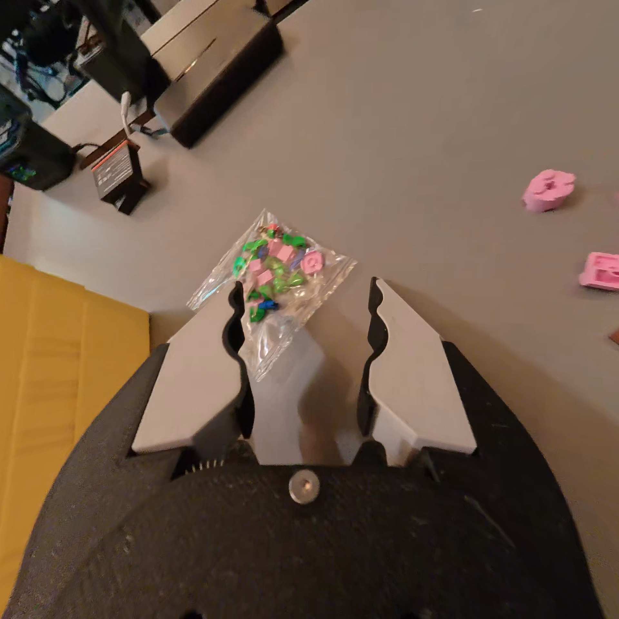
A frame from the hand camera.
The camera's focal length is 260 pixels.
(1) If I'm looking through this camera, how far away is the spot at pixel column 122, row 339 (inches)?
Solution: 7.0 inches.
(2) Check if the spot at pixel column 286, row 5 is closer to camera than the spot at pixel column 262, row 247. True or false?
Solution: False.
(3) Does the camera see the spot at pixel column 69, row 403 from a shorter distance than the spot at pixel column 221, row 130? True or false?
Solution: True.
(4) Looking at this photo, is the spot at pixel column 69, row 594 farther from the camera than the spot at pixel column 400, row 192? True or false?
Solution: False.
